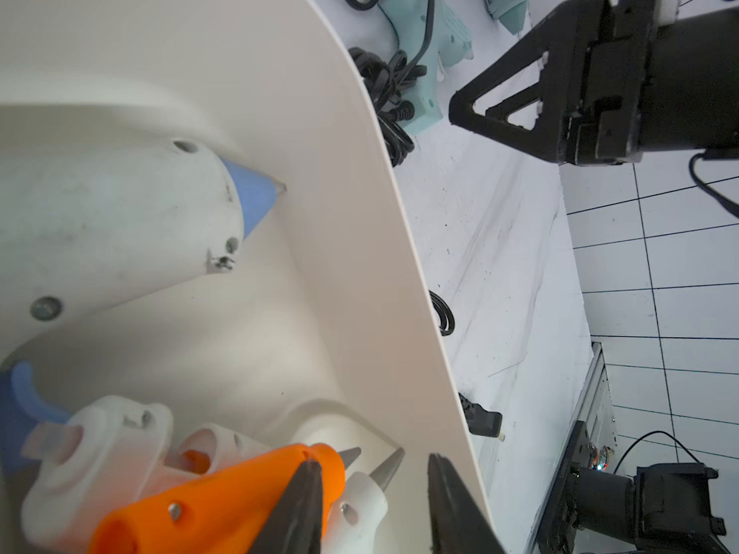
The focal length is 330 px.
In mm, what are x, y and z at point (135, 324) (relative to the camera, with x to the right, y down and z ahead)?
(-82, 16, 116)

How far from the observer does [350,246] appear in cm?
13.4

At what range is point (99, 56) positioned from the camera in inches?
4.17

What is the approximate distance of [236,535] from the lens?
8.2 cm

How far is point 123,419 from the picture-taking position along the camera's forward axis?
0.080 meters

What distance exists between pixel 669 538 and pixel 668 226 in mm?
383

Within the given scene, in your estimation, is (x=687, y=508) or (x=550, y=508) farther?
(x=550, y=508)

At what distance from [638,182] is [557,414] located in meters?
0.339

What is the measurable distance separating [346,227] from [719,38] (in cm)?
16.9

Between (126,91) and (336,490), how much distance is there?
147 mm

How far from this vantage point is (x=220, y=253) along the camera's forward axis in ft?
0.346

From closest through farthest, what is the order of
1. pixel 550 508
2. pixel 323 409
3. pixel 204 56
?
pixel 204 56 < pixel 323 409 < pixel 550 508

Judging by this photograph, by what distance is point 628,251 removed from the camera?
53.7 cm

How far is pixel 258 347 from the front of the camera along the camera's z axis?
5.84 inches

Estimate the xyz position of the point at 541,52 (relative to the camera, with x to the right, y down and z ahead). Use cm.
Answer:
(8.8, -10.8, 17.5)

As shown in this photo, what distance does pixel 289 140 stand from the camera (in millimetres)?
123

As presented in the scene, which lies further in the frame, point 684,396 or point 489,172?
point 684,396

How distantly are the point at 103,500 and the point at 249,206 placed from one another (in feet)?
0.273

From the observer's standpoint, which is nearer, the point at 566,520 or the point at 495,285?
the point at 495,285

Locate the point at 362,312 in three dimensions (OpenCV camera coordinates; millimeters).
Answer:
(-3, 14, 144)

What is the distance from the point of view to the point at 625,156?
0.512 feet

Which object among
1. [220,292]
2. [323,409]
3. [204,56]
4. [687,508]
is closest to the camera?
[204,56]

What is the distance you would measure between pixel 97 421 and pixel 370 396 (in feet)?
0.353
